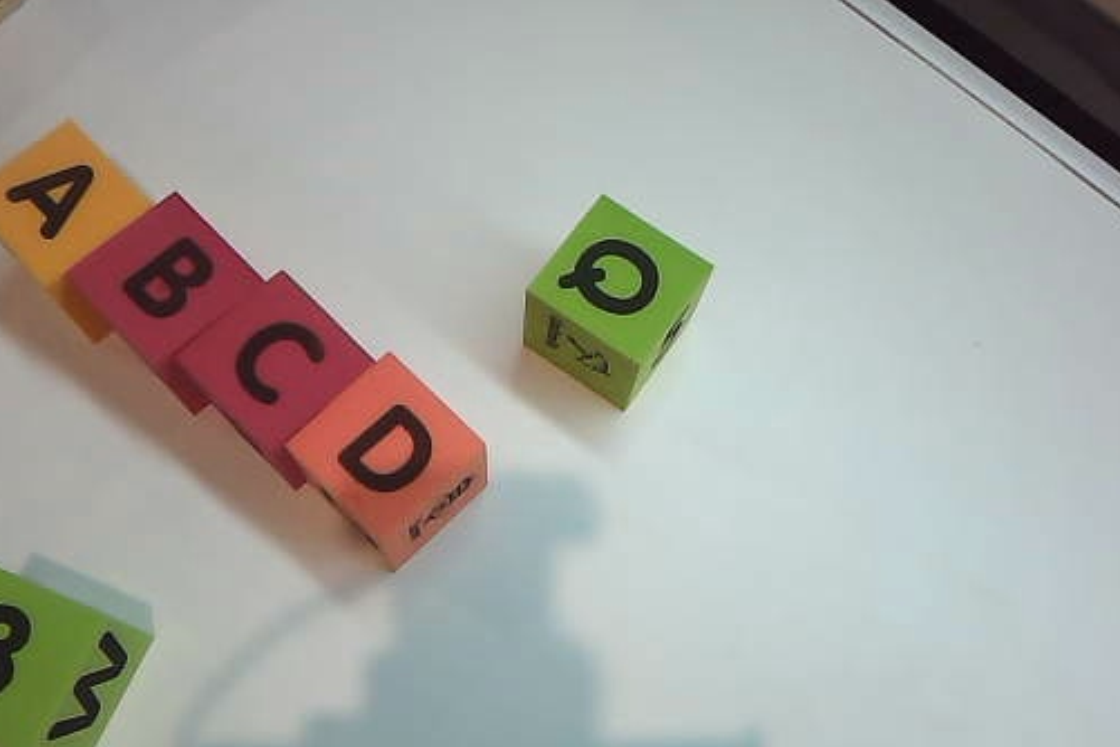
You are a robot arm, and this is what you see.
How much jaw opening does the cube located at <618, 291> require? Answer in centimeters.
5.5 cm
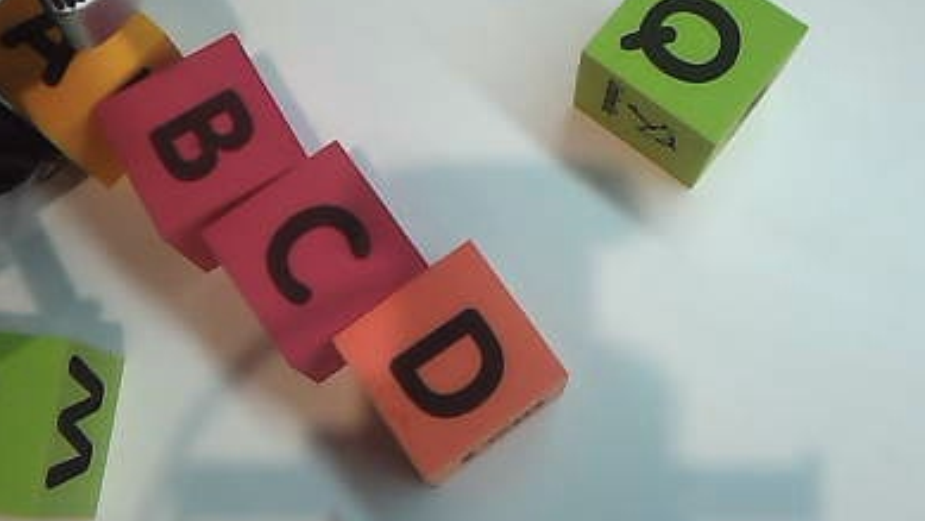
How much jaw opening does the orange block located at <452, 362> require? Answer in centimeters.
5.1 cm
